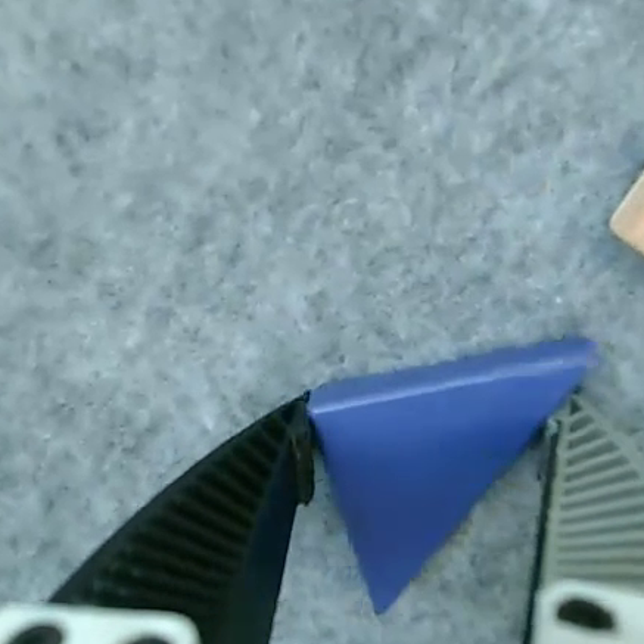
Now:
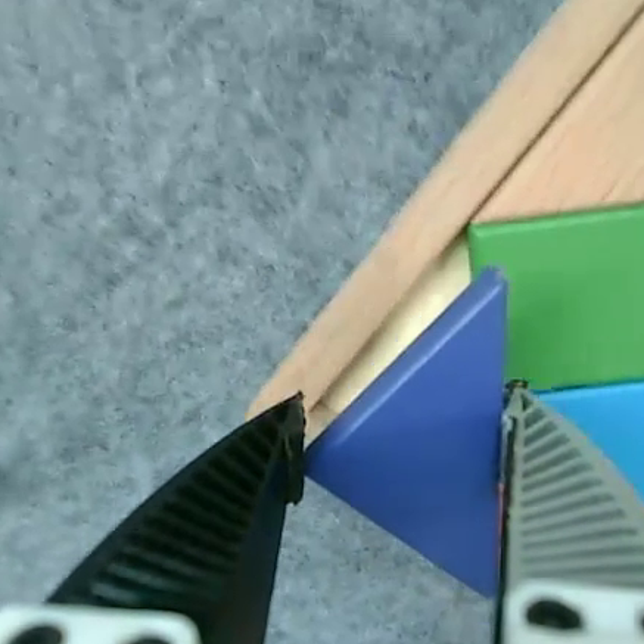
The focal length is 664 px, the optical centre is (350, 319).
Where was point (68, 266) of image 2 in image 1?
[335, 53]
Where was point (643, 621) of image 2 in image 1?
on the gripper
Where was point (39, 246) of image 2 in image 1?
[291, 28]
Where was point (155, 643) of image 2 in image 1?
on the gripper
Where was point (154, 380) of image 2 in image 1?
[460, 219]
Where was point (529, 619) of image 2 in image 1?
on the gripper
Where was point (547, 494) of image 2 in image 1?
on the gripper
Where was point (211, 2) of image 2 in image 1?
out of view
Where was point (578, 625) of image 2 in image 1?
on the gripper
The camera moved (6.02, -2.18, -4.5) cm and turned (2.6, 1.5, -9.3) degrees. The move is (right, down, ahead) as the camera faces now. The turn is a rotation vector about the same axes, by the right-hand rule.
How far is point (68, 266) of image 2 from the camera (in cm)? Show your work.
In image 1: (335, 53)
Lens distortion: small
Without the rotation = (335, 53) rotated by (-2.6, -1.5, 9.3) degrees = (358, 87)
Shift in x = 358 - 68 = 290 px
Pixels from centre = 358 - 350 = 8 px
Depth = (focal length × move right - pixels from centre × move ahead) / shift = (664 × 6.02 - 8 × (-4.5)) / 290 = (3997.28 - (-36)) / 290 = 4033.28 / 290 = 13.9 cm
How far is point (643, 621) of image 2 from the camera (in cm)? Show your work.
In image 1: it moves with the camera, so can't triangulate
Depth ≈ 7.3 cm
